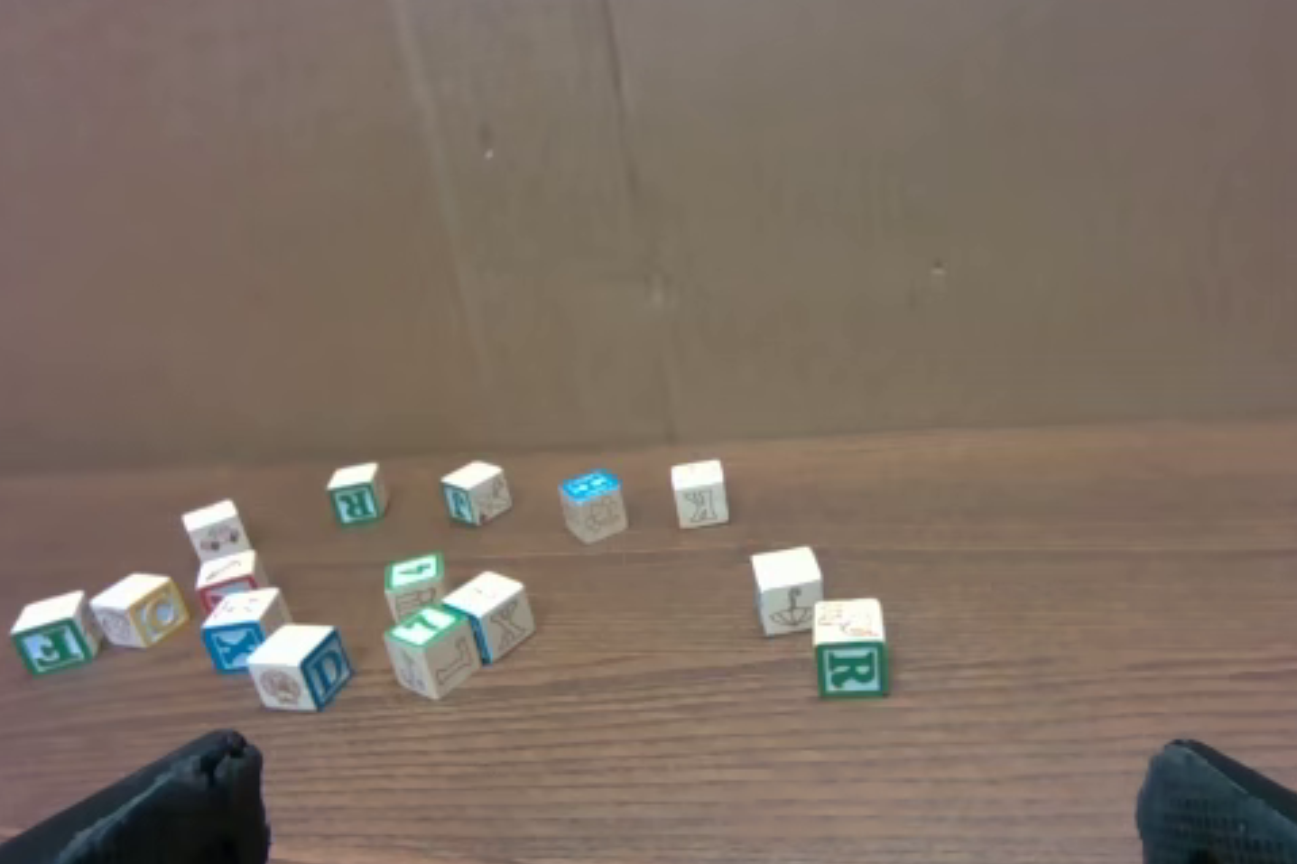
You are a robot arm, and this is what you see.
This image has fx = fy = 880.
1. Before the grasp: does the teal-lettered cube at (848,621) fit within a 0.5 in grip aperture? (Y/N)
N
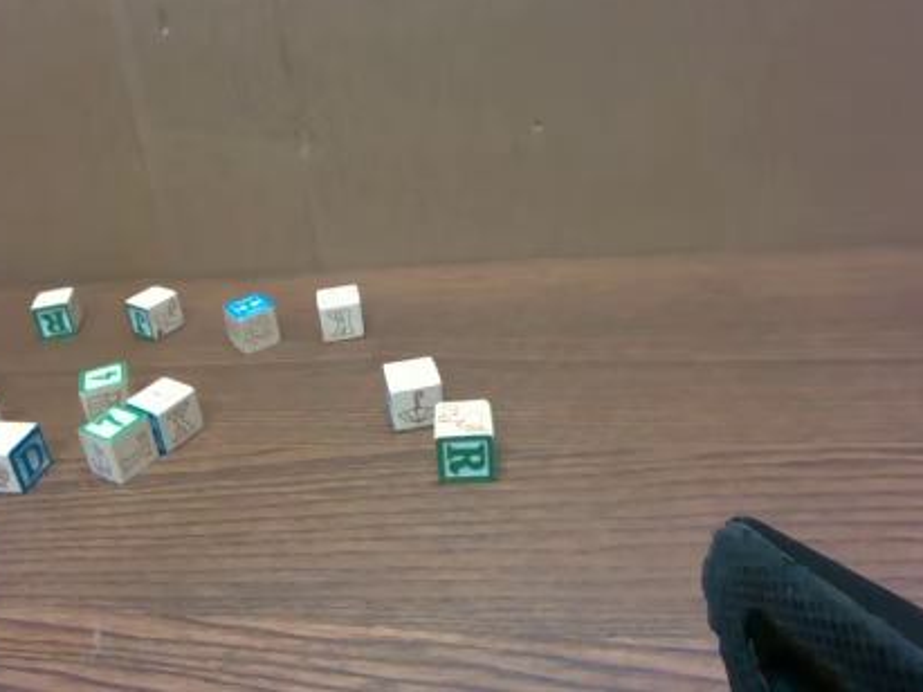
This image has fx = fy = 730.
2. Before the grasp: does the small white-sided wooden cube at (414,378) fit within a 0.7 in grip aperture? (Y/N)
N
